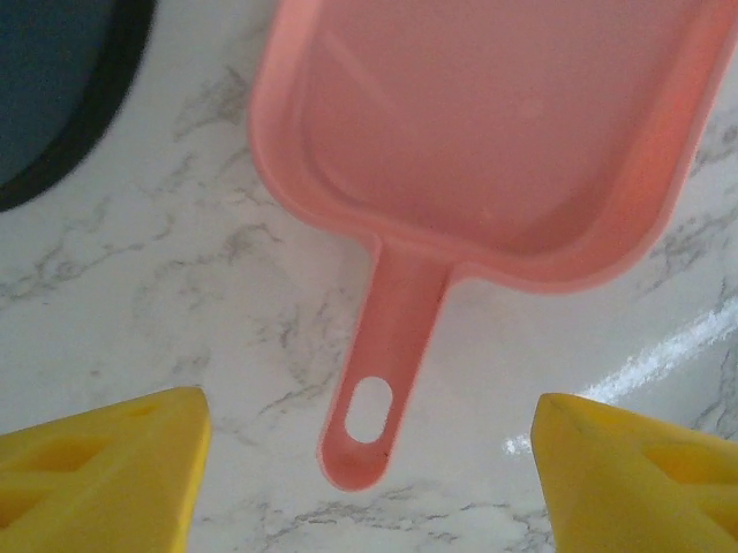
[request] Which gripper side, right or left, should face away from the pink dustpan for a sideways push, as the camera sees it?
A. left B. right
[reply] A
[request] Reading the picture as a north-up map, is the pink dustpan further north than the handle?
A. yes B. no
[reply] A
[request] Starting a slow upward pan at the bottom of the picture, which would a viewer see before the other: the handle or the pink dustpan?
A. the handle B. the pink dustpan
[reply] A
